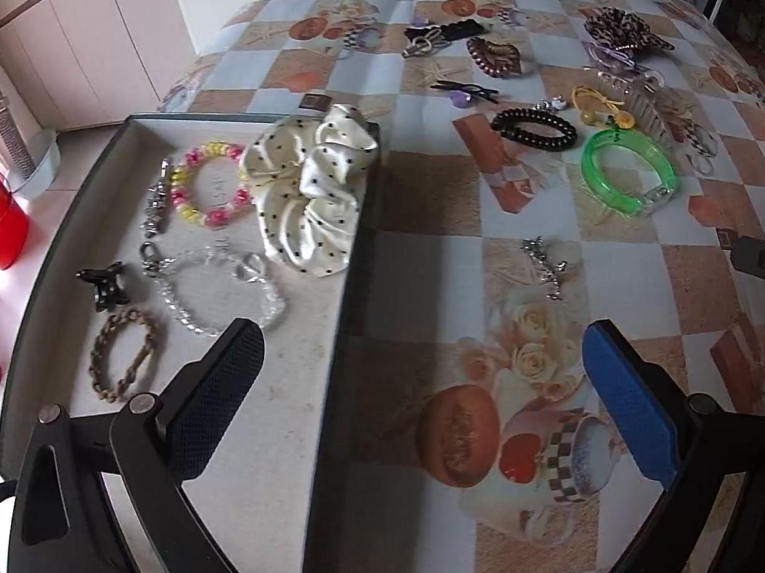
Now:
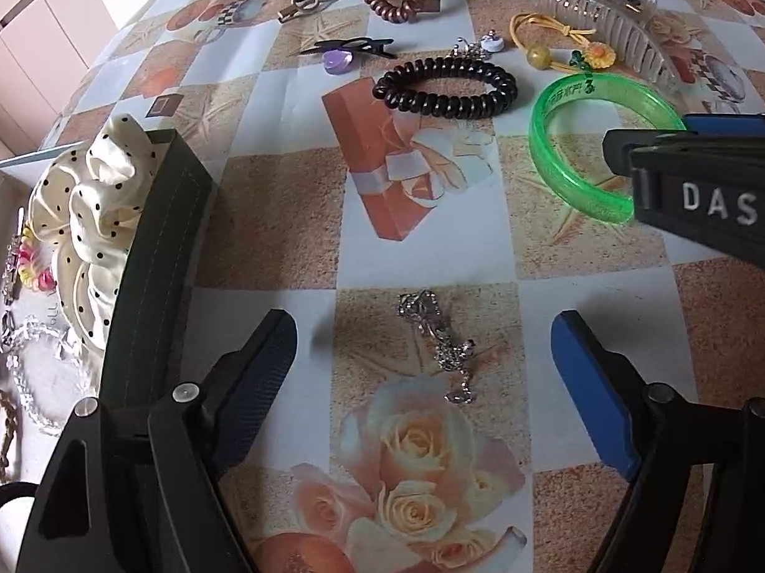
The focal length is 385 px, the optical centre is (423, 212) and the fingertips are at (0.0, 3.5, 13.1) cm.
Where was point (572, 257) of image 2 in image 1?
[608, 232]
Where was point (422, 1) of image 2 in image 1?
[514, 65]
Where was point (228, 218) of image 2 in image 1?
[397, 188]
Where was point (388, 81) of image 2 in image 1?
[500, 119]
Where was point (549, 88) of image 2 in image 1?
[593, 136]
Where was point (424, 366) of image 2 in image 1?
[535, 279]
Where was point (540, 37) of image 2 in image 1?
[587, 102]
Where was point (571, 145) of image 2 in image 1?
[605, 173]
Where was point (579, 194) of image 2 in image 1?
[612, 198]
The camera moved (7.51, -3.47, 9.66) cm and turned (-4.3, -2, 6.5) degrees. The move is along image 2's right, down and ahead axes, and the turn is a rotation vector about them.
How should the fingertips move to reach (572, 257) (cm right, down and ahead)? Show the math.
In image 1: (608, 232)
Lens distortion: significant, but it mostly cancels in the depth
With the camera's turn undone = (608, 232) rotated by (4.3, 2, -6.5) degrees = (624, 181)
Disparity in y = 181 - 257 = -76 px
Pixels from centre = 181 - 212 = -31 px
Depth = (focal length * move down - pixels from centre * move ahead) / disparity = (385 * (-3.47) - (-31) * 9.66) / (-76) = (-1335.95 - (-299.46)) / (-76) = -1036.49 / (-76) = 13.6 cm
Right of the camera ~ 5.6 cm
Down from the camera ~ 1.7 cm
Offset = (right, down, depth) - fingertips = (5.6, 1.7, 13.6) - (0.0, 3.5, 13.1) = (5.6, -1.8, 0.5) cm
If I closed now, would that point be between the fingertips? no
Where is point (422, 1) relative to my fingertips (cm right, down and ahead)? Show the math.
In image 1: (514, 65)
Lens distortion: too large to triangulate
Estimated depth ~ 20.4 cm
Right of the camera ~ -0.1 cm
Down from the camera ~ -12.5 cm
Offset = (right, down, depth) - fingertips = (-0.1, -12.5, 20.4) - (0.0, 3.5, 13.1) = (-0.1, -16.0, 7.3) cm
If I closed now, would that point be between the fingertips? no
